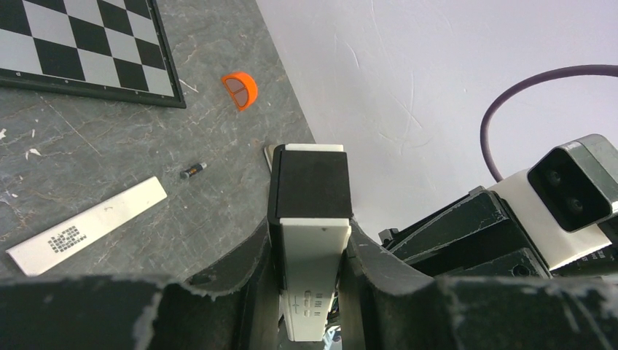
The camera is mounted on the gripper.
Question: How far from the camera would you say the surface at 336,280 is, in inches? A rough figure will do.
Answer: ~5 in

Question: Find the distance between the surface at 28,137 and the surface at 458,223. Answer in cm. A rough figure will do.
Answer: ~35 cm

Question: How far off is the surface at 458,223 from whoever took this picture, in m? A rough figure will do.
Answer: ~0.19 m

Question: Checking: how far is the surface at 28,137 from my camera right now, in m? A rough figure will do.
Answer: ~0.27 m

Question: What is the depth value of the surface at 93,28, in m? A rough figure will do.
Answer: ~0.33 m

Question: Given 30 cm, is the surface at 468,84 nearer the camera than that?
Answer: No

